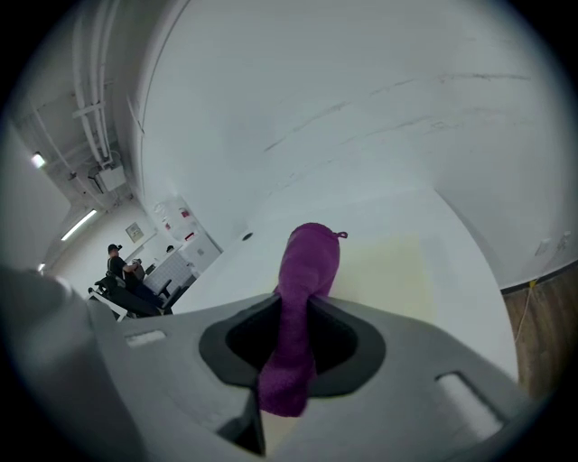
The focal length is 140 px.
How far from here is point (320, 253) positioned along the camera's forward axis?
0.375 ft

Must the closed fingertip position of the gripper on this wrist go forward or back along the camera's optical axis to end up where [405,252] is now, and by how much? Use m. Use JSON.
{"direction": "forward", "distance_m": 0.107}

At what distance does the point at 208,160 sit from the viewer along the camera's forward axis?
68.0cm

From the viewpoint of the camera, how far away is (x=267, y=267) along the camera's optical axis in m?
0.409

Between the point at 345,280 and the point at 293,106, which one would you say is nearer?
the point at 345,280

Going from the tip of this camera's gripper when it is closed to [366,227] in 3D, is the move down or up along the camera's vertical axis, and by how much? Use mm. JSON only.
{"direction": "up", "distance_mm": 53}

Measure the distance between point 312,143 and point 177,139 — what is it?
0.965 metres

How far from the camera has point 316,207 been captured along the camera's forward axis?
1.820 ft

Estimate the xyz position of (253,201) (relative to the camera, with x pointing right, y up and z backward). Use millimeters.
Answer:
(-191, 140, -703)

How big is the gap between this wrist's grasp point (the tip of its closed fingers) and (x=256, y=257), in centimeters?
40.8

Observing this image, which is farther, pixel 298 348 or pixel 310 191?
pixel 310 191

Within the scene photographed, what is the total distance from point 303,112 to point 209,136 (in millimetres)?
526

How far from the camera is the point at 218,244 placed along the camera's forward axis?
50.16 inches

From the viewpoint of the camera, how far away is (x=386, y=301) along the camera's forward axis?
170mm

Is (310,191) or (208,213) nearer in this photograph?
(310,191)

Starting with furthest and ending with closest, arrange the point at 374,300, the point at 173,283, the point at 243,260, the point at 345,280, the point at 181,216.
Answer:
the point at 173,283, the point at 181,216, the point at 243,260, the point at 345,280, the point at 374,300

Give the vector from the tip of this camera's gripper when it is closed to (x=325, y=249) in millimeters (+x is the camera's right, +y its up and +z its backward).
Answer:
(39, 34, -10)

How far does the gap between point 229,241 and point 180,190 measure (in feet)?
2.320

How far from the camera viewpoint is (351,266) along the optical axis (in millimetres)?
257

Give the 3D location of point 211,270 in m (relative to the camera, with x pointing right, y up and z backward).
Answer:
(-0.365, -0.200, -0.578)

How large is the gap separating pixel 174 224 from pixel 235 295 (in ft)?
4.057

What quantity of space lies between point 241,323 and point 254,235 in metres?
0.632

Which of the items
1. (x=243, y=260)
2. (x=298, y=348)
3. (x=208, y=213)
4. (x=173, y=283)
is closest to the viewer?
(x=298, y=348)

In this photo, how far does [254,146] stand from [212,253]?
1193mm

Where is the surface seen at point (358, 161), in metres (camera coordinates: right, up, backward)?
(0.224, 0.212, -0.386)

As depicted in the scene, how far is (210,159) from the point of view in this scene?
665mm

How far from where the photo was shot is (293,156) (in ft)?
1.549
